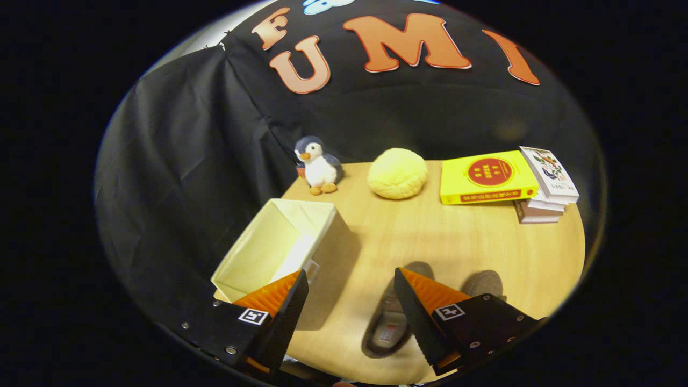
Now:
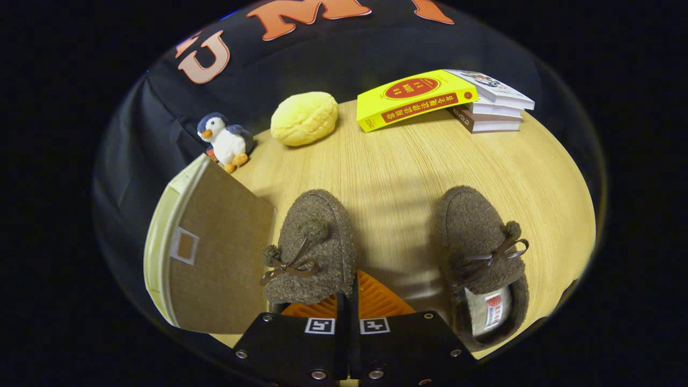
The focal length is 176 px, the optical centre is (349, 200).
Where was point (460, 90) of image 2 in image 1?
[526, 187]
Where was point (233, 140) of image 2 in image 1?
[328, 169]
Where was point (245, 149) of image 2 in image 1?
[335, 179]
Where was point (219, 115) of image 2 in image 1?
[318, 140]
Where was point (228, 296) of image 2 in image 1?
[314, 307]
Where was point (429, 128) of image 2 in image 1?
[490, 212]
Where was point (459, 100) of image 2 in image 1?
[521, 195]
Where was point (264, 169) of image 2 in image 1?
[352, 206]
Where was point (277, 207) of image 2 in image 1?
[362, 246]
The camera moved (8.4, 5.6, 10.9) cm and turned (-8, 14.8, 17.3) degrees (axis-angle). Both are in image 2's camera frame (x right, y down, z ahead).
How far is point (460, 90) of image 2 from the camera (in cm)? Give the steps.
Match in image 1: (526, 187)
Lens distortion: too large to triangulate
Estimated depth ≈ 21.0 cm
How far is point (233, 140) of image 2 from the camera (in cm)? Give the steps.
Match in image 1: (328, 169)
Lens distortion: too large to triangulate
Estimated depth ≈ 40.7 cm
